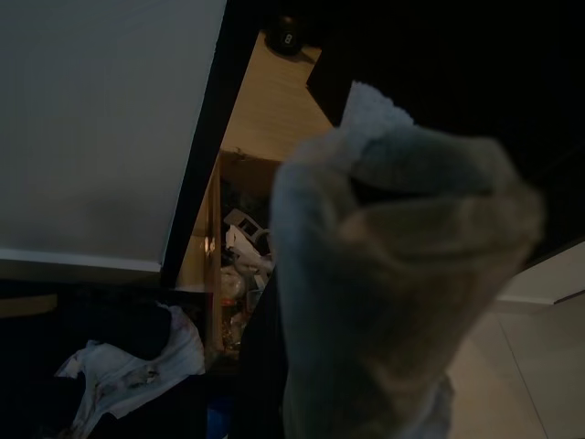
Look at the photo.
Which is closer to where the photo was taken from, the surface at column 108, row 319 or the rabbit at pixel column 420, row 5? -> This photo doesn't show any rabbit.
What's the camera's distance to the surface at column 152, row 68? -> 0.336 metres.
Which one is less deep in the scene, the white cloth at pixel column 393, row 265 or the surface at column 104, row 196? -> The white cloth at pixel column 393, row 265.
